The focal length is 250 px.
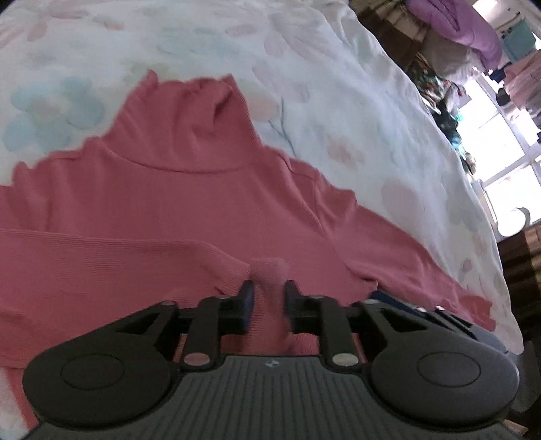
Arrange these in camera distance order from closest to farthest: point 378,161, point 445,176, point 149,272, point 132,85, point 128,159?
point 149,272 < point 128,159 < point 132,85 < point 378,161 < point 445,176

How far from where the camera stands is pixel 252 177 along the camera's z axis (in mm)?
265

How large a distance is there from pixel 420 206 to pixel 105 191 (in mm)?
475

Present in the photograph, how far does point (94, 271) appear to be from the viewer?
152 millimetres

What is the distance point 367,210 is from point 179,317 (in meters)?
0.30

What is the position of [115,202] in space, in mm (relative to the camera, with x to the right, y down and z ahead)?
(-136, -20, 190)

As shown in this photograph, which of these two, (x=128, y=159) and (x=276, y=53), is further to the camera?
(x=276, y=53)

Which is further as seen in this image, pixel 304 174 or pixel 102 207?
pixel 304 174

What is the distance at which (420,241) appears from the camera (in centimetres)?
37.3

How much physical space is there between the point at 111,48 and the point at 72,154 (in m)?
0.24

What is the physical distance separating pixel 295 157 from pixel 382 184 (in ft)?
0.54

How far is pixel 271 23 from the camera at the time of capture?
503mm

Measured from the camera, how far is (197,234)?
212 mm

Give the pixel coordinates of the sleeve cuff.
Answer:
(271,271)

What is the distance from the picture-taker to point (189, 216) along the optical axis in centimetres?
21.6

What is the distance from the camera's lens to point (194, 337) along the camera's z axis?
71 mm

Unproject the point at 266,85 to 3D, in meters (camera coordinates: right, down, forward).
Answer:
(-0.006, -0.223, 0.359)

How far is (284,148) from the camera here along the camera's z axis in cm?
31.6
